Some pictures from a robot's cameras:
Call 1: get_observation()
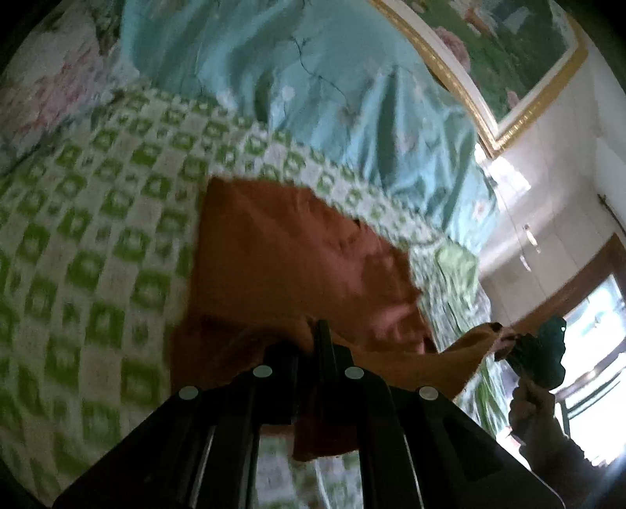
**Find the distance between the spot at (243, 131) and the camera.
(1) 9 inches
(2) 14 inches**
2

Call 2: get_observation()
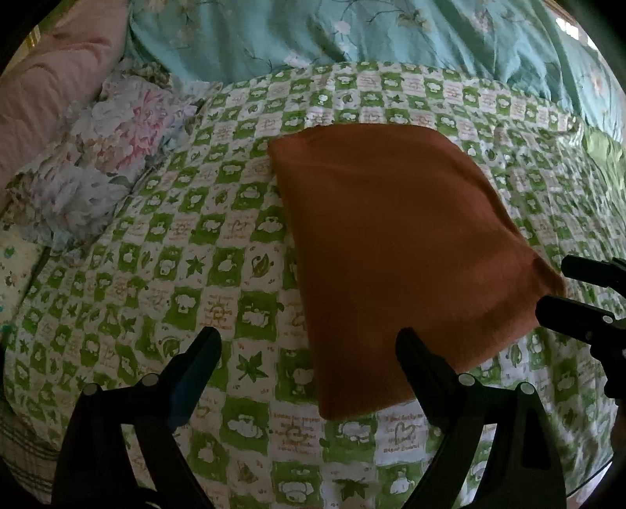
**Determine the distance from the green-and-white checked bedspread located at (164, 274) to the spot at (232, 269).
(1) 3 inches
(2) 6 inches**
1

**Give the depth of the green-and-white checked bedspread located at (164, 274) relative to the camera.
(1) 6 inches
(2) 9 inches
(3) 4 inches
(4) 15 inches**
2

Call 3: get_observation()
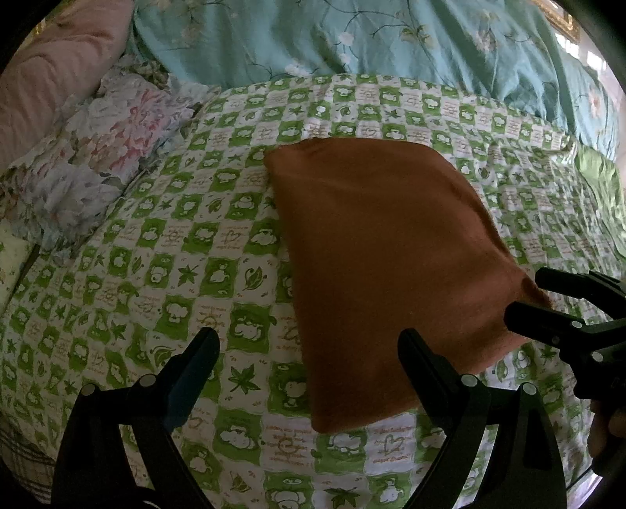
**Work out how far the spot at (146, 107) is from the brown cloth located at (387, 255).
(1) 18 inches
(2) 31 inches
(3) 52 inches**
1

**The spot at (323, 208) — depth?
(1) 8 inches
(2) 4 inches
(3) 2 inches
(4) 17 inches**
1

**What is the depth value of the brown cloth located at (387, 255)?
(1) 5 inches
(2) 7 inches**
2

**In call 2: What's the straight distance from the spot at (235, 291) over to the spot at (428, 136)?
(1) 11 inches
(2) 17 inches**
1

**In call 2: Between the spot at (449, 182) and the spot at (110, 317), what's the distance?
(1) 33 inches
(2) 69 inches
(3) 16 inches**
3

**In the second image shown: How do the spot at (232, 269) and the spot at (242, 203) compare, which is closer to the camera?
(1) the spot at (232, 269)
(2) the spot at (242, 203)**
1

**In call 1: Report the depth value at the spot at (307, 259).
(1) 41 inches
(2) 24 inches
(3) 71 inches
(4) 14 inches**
4

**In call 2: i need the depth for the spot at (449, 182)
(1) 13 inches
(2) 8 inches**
2

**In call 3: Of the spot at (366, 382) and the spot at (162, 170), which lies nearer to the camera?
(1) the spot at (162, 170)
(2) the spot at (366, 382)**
2

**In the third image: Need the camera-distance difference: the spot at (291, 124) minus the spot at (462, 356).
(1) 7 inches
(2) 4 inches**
1

